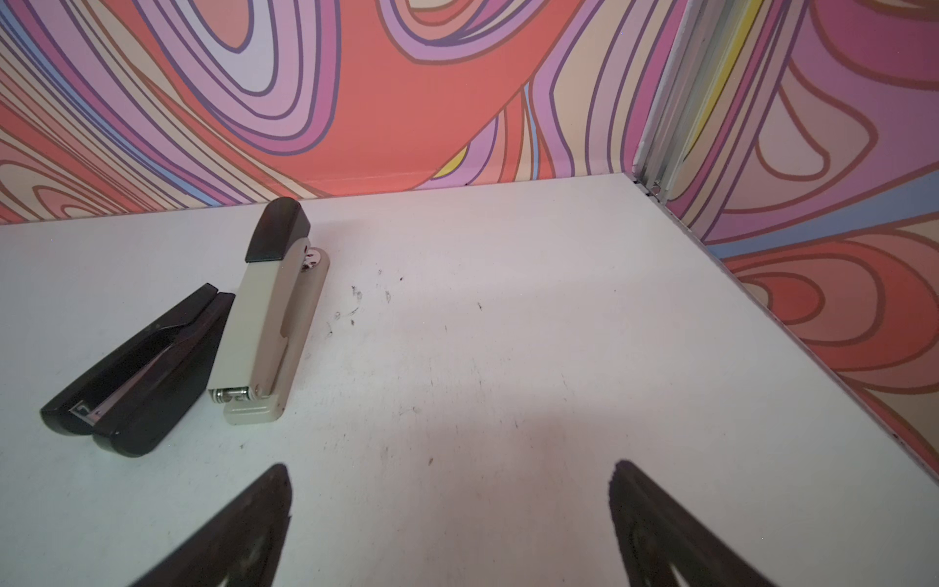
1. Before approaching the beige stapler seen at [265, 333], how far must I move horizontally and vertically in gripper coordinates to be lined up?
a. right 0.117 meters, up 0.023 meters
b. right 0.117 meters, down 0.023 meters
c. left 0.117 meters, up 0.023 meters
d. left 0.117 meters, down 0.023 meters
d
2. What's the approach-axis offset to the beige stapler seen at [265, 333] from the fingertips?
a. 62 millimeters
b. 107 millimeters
b
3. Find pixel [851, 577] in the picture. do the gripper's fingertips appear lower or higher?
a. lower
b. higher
b
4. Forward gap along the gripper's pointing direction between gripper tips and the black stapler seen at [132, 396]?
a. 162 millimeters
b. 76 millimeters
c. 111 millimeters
b
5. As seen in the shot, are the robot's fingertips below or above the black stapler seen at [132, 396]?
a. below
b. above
a
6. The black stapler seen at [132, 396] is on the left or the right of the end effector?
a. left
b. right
a
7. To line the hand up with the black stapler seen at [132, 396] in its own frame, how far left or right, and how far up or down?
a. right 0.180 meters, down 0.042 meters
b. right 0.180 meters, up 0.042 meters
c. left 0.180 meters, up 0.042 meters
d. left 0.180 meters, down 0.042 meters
d
